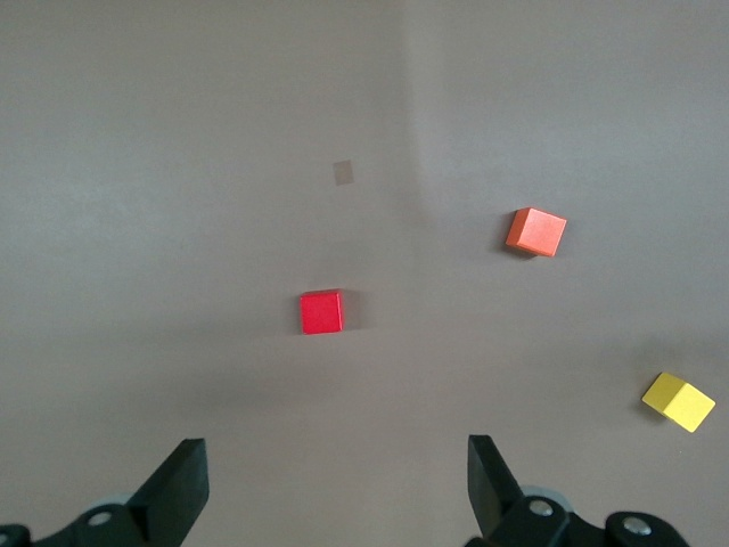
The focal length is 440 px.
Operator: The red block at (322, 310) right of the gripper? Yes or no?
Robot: no
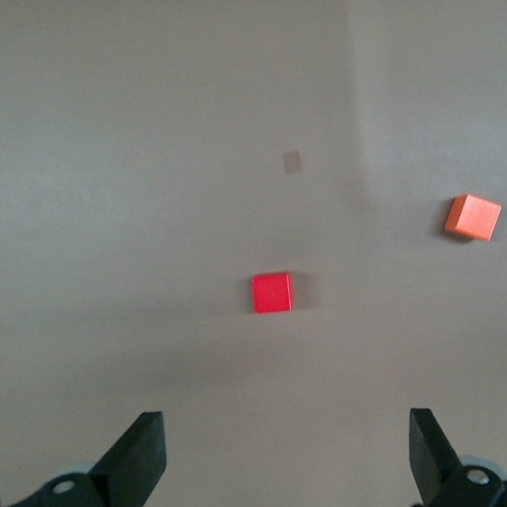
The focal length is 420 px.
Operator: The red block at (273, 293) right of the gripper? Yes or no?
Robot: no
